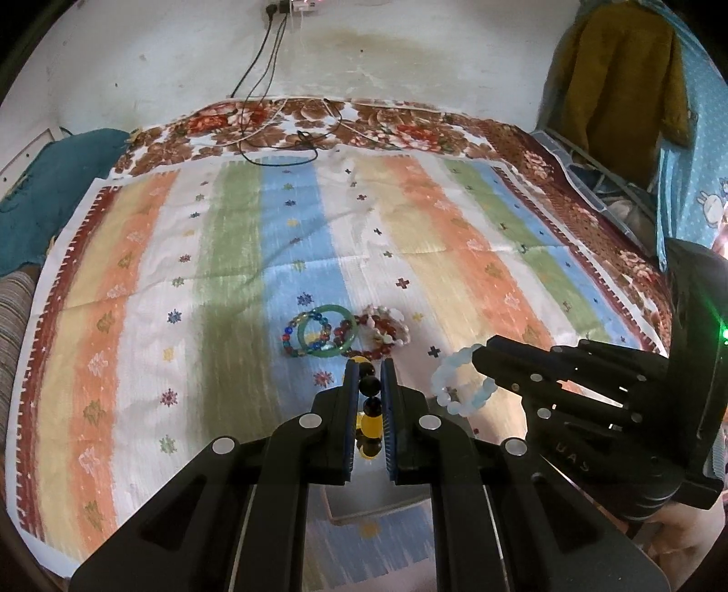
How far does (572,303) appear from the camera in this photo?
18.30 inches

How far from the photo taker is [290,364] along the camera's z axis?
0.31 m

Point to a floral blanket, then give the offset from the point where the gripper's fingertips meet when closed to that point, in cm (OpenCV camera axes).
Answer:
[391, 128], offset (7.5, -59.2, 65.0)

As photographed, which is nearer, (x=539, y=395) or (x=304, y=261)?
(x=539, y=395)

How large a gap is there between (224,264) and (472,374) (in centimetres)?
38.7

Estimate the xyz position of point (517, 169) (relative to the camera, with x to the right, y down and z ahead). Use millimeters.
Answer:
(564, -497, 870)

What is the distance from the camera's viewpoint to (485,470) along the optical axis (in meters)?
0.06

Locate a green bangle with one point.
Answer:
(326,330)

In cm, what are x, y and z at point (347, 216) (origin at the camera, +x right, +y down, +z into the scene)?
(-3.9, -15.3, 49.1)

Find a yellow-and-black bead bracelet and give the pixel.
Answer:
[370,387]

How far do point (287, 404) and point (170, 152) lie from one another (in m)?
0.77

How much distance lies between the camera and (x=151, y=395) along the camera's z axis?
0.24m

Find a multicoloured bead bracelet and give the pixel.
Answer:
(296, 335)

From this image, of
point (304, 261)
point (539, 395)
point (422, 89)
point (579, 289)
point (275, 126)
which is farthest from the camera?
point (422, 89)

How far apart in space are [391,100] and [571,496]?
112.4 cm

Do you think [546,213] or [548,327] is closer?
[548,327]

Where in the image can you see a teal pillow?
(41, 182)

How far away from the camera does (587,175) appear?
0.85m

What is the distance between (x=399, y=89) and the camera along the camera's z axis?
0.81 metres

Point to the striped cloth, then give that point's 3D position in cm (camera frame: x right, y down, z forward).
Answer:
(137, 319), at (-32.3, 2.6, 29.1)

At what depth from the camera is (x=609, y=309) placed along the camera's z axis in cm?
47.9

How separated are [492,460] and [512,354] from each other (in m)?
0.10

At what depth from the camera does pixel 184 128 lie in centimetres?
61.9
